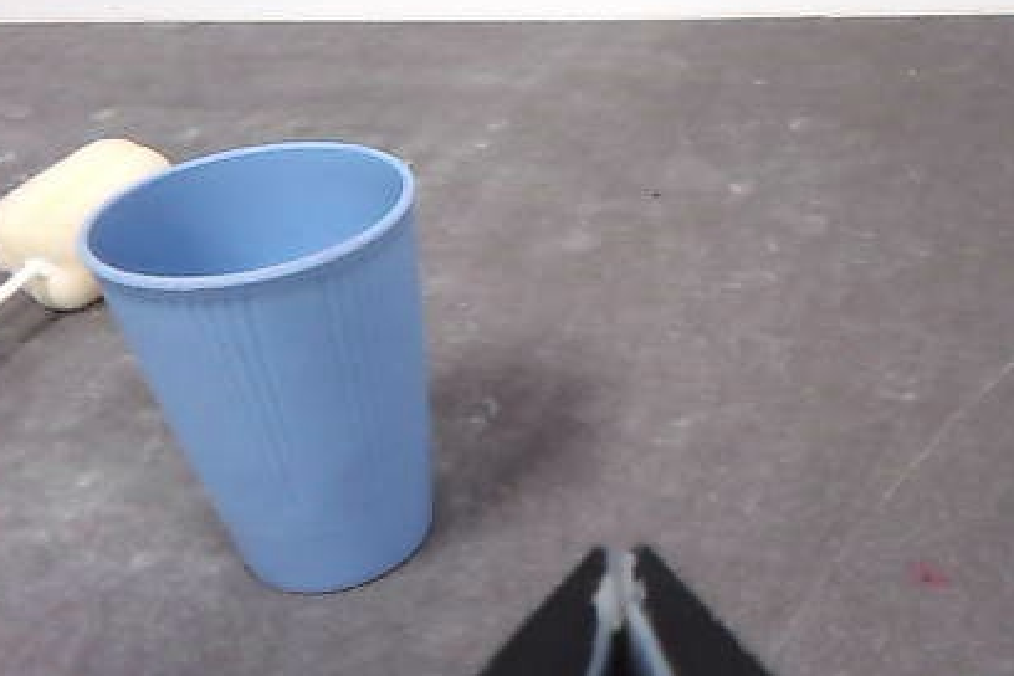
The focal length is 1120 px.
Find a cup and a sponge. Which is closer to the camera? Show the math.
Cup: pixel (321, 461), depth ≈ 28.7 cm
Sponge: pixel (36, 224), depth ≈ 44.6 cm
Comparison: 28.7 < 44.6
Closer to the camera: cup
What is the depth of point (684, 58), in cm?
68.1
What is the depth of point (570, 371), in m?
0.40
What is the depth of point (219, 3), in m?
0.84
